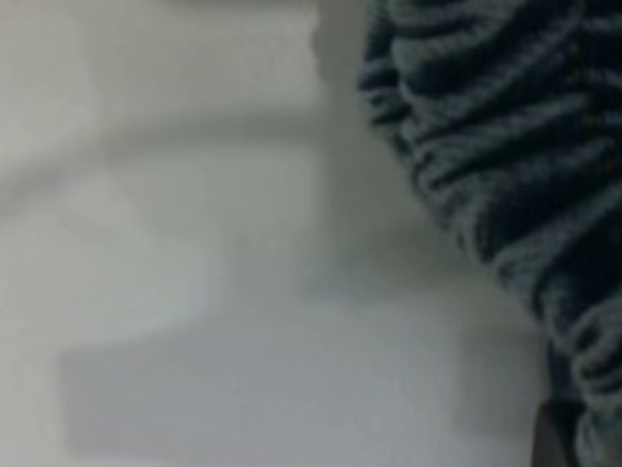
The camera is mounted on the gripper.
**Question:** Is the point at (80, 400) or the point at (558, 437) the nearer one?
**Answer:** The point at (558, 437)

**Question:** Between the point at (574, 456) and the point at (239, 447), which is at greater depth?
**Answer:** The point at (239, 447)

**Question:** Quick one: depth of the point at (203, 459)? A rough figure will do. Spell it out.
**Answer:** Fourteen centimetres

